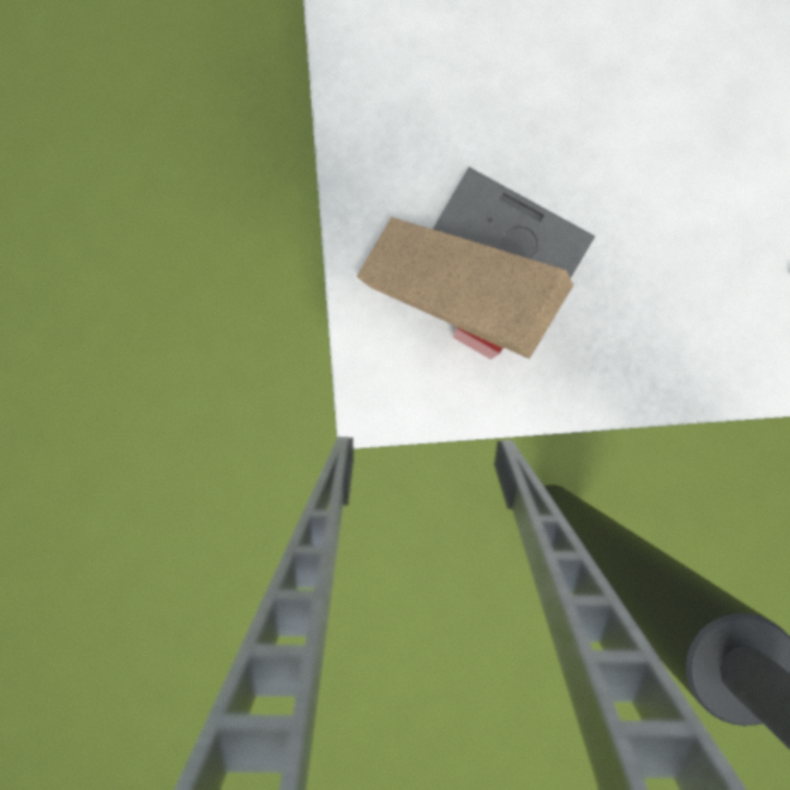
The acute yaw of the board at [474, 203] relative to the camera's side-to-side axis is 30 deg.
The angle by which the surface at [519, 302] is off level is 34 deg.
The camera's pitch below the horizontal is 86 deg.
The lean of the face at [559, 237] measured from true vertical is 90 deg.
